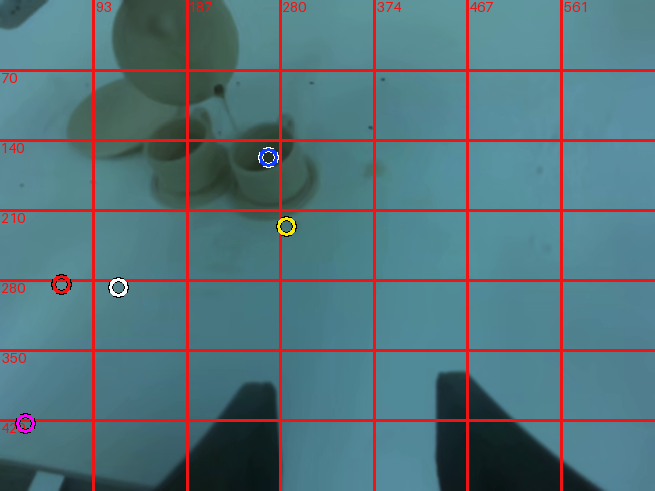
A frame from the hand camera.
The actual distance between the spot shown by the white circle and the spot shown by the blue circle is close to 129 millimeters.
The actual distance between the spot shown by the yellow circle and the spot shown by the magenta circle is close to 188 millimeters.
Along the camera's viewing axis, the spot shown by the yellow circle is 339 millimeters out.
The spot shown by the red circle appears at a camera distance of 344 millimeters.
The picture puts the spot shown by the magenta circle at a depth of 292 millimeters.
